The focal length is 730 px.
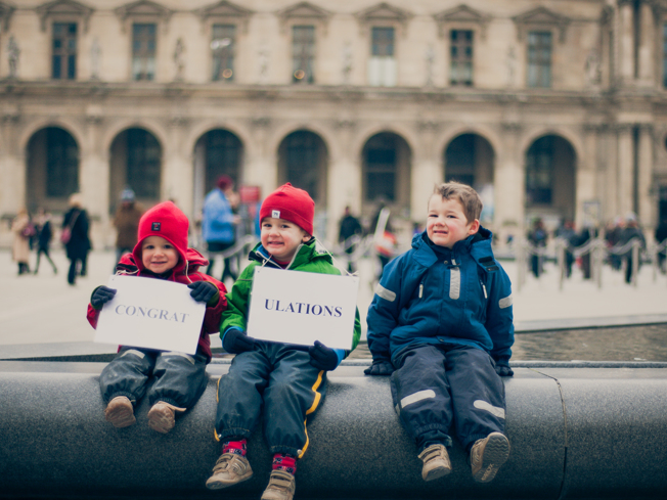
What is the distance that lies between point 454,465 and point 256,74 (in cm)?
3553

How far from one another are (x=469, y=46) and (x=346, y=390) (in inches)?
1459

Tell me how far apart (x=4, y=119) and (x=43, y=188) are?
15.3 ft

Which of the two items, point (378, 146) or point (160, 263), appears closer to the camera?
point (160, 263)

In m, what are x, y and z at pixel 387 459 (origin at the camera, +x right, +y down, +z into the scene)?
(0.26, 1.00, 3.50)

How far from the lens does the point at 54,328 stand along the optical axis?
9.70 meters

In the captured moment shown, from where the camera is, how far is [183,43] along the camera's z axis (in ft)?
122

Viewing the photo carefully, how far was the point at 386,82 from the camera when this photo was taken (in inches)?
1490

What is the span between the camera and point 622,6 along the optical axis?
35.9 metres

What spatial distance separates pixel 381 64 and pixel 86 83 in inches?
587

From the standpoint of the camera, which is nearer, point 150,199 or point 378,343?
point 378,343

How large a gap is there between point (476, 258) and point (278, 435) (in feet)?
4.70

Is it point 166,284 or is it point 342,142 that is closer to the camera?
point 166,284

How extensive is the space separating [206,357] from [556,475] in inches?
75.4

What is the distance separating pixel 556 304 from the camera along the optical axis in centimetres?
1348

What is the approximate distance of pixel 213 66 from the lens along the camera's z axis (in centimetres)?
3783

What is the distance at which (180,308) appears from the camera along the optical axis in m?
3.94

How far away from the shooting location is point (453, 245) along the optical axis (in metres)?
3.99

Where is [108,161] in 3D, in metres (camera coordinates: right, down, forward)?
(-11.45, -4.54, 37.51)

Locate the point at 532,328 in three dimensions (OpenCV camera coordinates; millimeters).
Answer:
(1882, 744, 6914)

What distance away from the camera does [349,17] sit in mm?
37751
